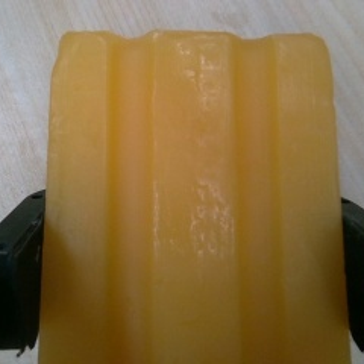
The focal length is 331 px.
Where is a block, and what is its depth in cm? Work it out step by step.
Pixel: (191, 152)
Edges: (47, 198), (338, 198)
Size in pixels = 338 - 47 = 291 px
Real size ≈ 6.4 cm
Depth = focal length · real size / size in pixels = 331 · 6.4 / 291 = 7.3 cm
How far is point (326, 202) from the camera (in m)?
0.071
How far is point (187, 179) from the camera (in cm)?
6.8
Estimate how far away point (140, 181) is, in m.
0.070
